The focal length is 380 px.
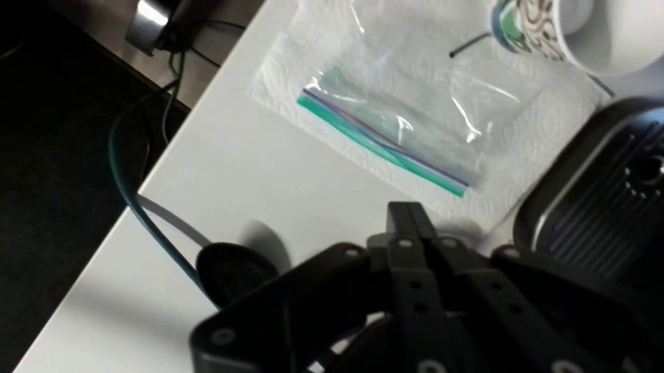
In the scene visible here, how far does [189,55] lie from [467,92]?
101.2cm

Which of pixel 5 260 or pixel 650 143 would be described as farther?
pixel 5 260

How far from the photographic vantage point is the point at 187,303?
40.8 cm

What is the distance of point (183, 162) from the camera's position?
1.157ft

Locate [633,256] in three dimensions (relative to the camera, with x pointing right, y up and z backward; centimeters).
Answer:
(29.6, -6.8, -37.8)

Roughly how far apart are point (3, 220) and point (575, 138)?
1638 mm

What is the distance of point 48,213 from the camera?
1288 millimetres

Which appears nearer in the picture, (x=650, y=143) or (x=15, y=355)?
(x=650, y=143)

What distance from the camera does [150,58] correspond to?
113.1 centimetres

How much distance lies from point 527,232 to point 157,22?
39.21 inches

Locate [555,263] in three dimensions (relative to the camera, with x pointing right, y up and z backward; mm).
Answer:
(67, -23, -116)

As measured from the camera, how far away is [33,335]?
4.764ft

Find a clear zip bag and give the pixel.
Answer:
[384, 135]

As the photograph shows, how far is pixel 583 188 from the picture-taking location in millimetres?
351

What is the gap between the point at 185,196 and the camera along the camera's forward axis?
36.4cm

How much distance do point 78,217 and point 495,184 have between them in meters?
1.388

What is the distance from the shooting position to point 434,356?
0.071 meters

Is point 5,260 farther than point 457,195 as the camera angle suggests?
Yes
